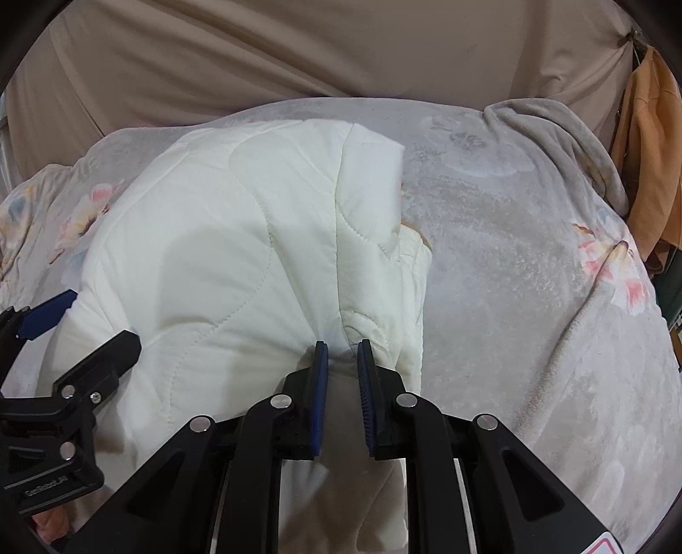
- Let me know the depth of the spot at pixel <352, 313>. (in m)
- 0.124 meters
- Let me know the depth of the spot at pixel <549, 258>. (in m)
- 0.237 meters
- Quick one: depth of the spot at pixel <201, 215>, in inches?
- 4.7 inches
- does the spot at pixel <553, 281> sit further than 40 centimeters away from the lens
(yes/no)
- no
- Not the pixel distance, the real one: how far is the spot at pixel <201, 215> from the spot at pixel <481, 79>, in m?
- 0.570 meters
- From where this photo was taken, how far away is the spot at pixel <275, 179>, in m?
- 0.135 meters
